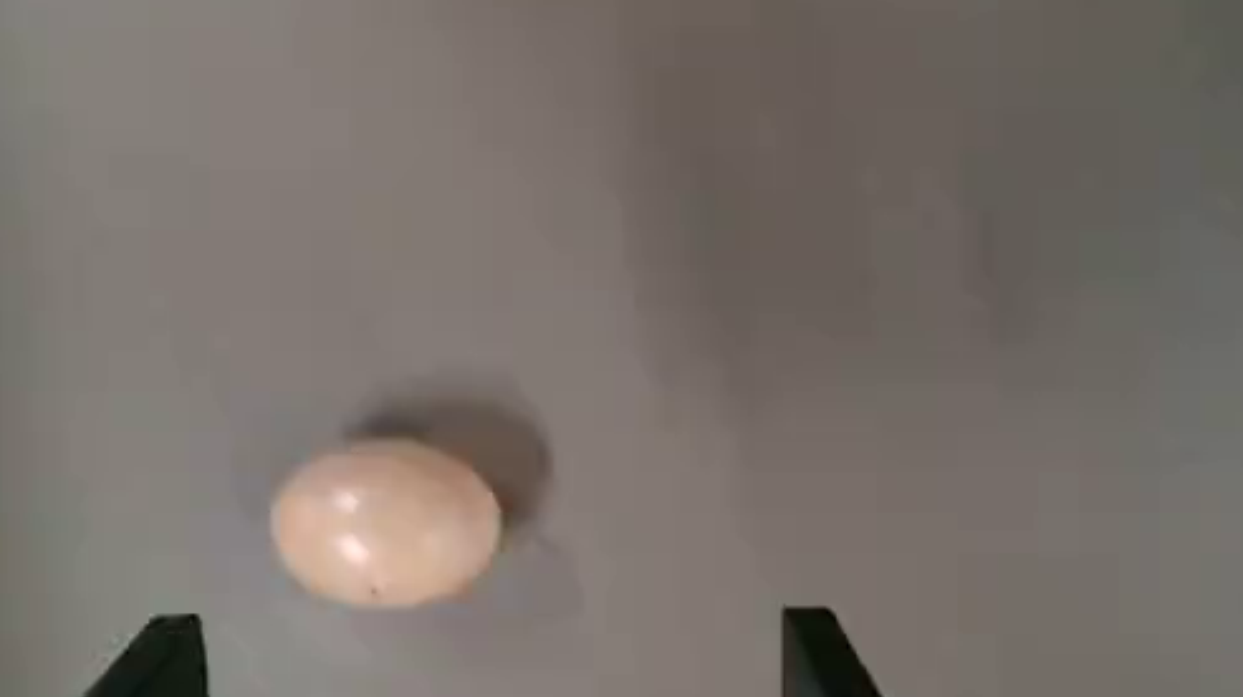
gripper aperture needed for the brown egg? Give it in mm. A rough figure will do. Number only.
41
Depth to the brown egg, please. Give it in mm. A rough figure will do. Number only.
239
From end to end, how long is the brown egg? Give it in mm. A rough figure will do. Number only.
59
